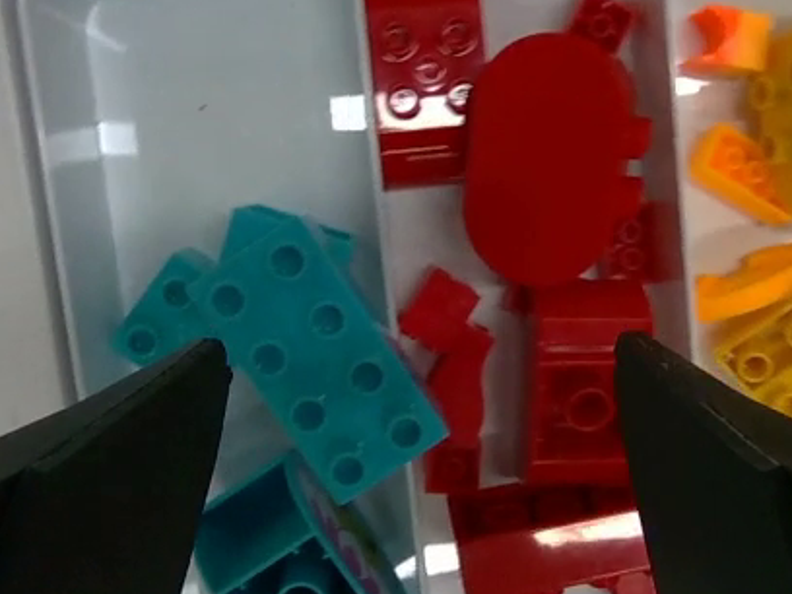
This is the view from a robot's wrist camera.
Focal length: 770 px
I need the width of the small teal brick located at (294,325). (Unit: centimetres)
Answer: Approx. 3.1 centimeters
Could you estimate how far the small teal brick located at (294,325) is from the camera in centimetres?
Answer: Approx. 18.2 centimeters
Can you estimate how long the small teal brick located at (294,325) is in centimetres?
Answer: Approx. 6.4 centimeters
